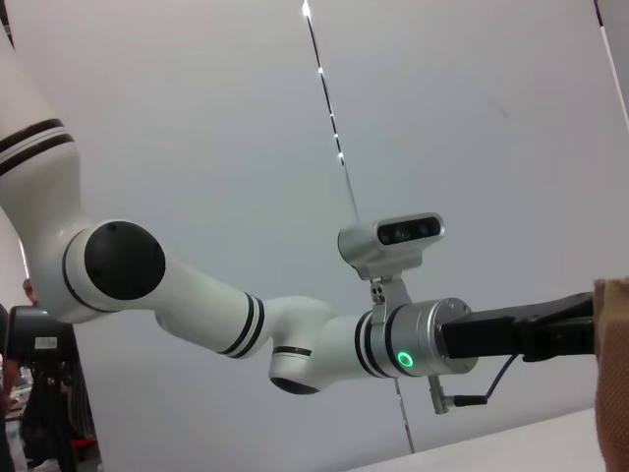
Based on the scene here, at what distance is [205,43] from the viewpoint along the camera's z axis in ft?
2.773

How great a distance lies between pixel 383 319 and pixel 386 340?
0.020 meters

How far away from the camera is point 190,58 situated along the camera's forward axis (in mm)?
843

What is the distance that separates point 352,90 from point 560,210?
34.6cm

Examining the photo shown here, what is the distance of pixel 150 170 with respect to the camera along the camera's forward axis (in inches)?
32.88

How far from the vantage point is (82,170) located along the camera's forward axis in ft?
2.724

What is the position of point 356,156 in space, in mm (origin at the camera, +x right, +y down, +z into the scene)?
(50, -116, 851)

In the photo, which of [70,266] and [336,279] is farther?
[336,279]

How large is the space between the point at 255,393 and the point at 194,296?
0.366 metres

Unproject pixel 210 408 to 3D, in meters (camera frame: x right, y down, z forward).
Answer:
(-0.152, 0.235, 0.822)

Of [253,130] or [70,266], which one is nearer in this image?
[70,266]

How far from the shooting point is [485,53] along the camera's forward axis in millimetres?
866

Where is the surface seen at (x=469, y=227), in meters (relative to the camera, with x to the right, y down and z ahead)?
(0.212, -0.014, 0.856)

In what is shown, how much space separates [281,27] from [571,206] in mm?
489

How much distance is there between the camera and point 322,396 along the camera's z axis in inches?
32.78

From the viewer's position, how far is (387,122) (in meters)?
0.855

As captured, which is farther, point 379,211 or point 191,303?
point 379,211

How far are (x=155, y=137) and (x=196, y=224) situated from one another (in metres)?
0.135

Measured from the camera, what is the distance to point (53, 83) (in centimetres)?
83.1

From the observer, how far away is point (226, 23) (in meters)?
0.848

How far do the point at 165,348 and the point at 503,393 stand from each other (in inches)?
18.85
